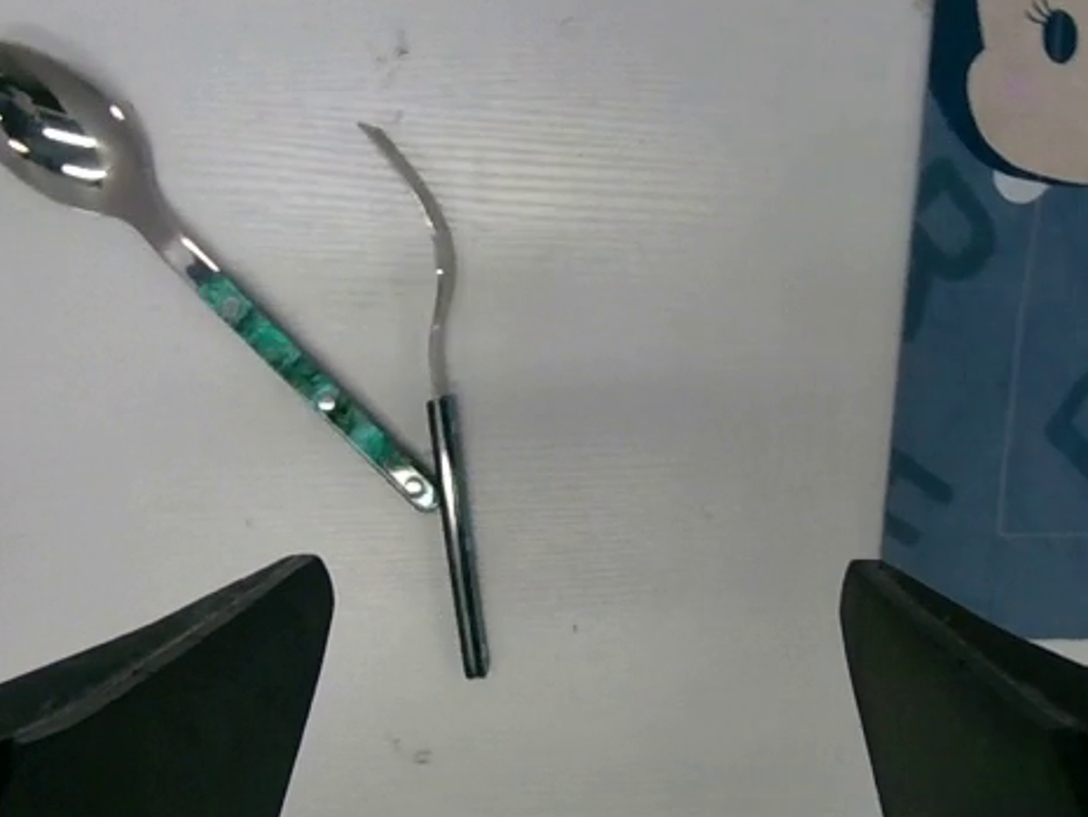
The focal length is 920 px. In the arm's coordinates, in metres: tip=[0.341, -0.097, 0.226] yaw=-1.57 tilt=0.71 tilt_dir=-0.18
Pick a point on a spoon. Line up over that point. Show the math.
Spoon: at (76, 141)
Spot straight below the gripper: (528, 413)
Offset right in the picture ≈ -0.147 m
Offset up in the picture ≈ 0.094 m
Picture right, in the arm's axes = (cos(yaw), sin(yaw)) = (cos(-1.57), sin(-1.57)) = (0.001, -1.000)
Picture up, in the arm's axes = (-sin(yaw), cos(yaw)) = (1.000, 0.001)
Move = offset right · picture right + offset up · picture up = -0.147 · (0.001, -1.000) + 0.094 · (1.000, 0.001) = (0.094, 0.147) m
Goal = tip + move = (0.341, -0.097) + (0.094, 0.147) = (0.435, 0.050) m
Distance to move = √(0.094² + 0.147²) = 0.174 m
Lined up to begin with (within 0.02 m)? 0.174 ≥ 0.02, so no
